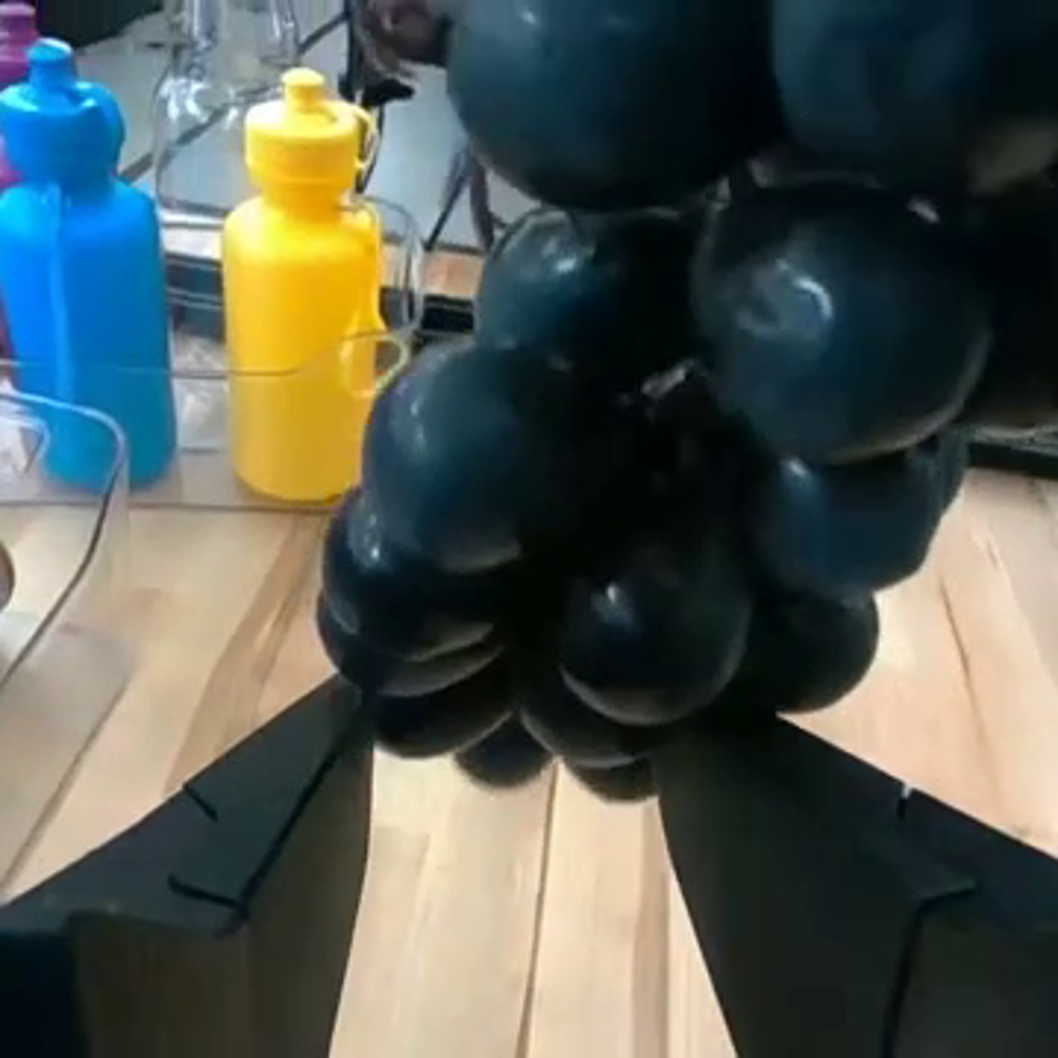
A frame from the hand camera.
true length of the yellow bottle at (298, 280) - 19.5cm
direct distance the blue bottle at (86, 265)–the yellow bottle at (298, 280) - 9.0cm
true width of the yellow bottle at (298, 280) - 6.9cm
